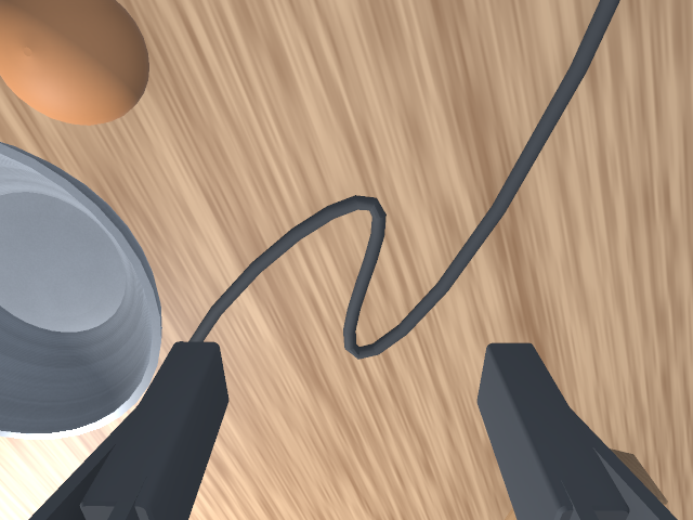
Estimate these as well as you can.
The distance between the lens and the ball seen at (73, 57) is 4.4 inches.
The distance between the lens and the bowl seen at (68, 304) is 7.1 inches.
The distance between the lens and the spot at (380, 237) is 6.4 inches.
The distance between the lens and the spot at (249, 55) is 5.7 inches.
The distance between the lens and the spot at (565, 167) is 6.2 inches.
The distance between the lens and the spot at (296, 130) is 6.0 inches.
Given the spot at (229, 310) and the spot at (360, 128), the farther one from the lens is the spot at (229, 310).
